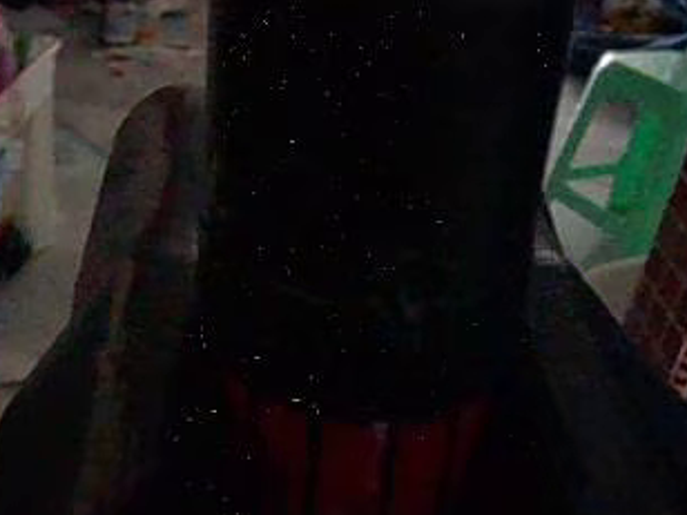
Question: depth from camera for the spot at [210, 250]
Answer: Maybe 6.3 cm.

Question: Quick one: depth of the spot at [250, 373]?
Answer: Around 6.3 cm.

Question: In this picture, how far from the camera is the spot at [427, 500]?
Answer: About 6.8 cm.

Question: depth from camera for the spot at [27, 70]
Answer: Roughly 125.0 cm.

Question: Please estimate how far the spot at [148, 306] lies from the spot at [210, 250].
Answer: roughly 0.7 cm

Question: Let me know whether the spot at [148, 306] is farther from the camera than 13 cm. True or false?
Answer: false

